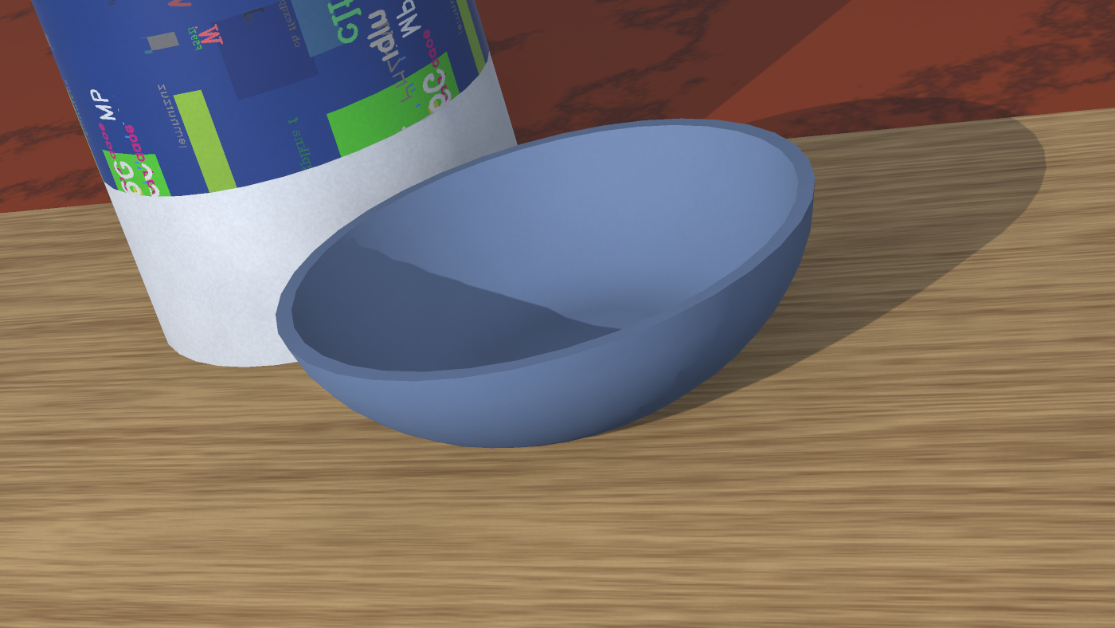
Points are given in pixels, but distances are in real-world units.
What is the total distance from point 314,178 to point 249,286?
0.092 ft

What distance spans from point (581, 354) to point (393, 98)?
0.103 meters

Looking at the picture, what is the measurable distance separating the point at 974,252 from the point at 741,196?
4.5 centimetres

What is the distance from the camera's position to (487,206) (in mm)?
413

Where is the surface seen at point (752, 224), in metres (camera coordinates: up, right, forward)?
(0.017, 0.037, 0.386)

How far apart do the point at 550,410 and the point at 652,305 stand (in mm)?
64

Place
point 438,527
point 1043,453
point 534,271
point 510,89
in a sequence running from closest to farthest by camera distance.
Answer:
point 1043,453, point 438,527, point 534,271, point 510,89

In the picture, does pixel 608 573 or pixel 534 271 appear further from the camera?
pixel 534 271

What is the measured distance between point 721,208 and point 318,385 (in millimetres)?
88

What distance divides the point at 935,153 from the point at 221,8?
0.151 meters

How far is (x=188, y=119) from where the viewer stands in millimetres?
400

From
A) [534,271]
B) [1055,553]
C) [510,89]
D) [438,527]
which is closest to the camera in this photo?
[1055,553]

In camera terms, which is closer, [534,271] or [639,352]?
[639,352]

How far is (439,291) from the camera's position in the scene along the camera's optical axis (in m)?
0.405

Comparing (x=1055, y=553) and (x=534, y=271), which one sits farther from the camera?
(x=534, y=271)

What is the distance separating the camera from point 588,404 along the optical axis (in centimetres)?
33.3

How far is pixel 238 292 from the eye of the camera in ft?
1.372

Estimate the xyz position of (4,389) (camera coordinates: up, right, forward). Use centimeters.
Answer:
(-1.7, -12.2, 45.2)

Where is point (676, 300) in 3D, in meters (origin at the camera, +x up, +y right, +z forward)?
(0.003, 0.023, 0.391)

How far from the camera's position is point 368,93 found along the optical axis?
404mm

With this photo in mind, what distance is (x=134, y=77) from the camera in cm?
40.0

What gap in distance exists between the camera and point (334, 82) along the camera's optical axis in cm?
40.0

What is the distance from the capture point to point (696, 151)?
0.400 meters
